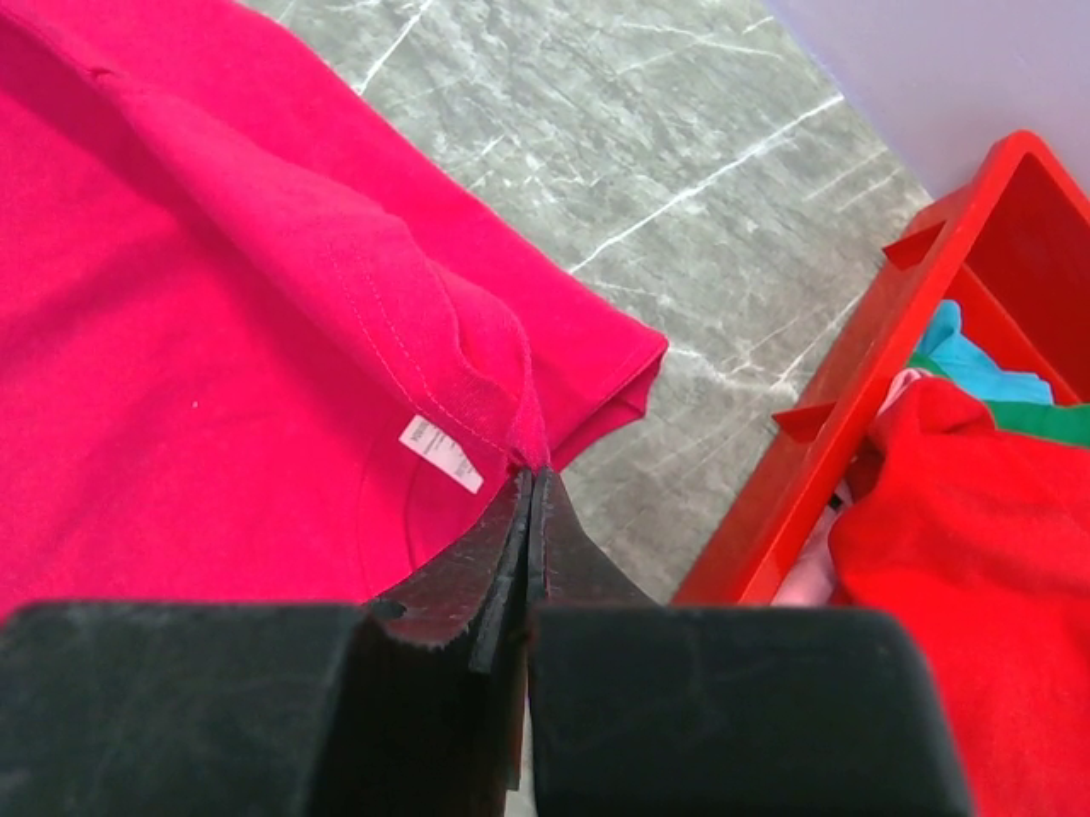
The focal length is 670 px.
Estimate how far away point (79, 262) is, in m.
0.257
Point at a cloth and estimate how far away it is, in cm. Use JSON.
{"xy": [343, 274], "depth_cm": 20.3}
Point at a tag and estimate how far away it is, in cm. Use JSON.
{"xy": [440, 453], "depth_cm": 29.7}
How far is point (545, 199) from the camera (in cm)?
34.3
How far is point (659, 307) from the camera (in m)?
0.360
